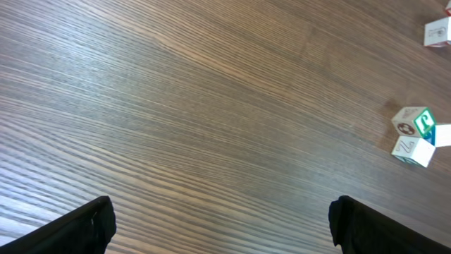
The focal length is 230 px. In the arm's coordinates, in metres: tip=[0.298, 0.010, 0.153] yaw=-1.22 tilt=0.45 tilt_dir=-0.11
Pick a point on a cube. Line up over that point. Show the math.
Cube: at (414, 120)
Spot straight below the gripper: (193, 149)
Offset right in the image ≈ 0.277 m
Offset up in the image ≈ 0.035 m
Image right, in the arm's axes = (cos(yaw), sin(yaw)) = (cos(-1.22), sin(-1.22)) = (0.344, -0.939)
Image up, in the arm's axes = (-sin(yaw), cos(yaw)) = (0.939, 0.344)
Move = offset right * image right + offset up * image up = 0.277 * (0.344, -0.939) + 0.035 * (0.939, 0.344) = (0.128, -0.248) m
Target = tip + move = (0.298, 0.010) + (0.128, -0.248) = (0.426, -0.238) m
Length of the move = sqrt(0.128^2 + (-0.248)^2) = 0.279 m
Lined up already (within 0.02 m)? 0.279 >= 0.02, so no
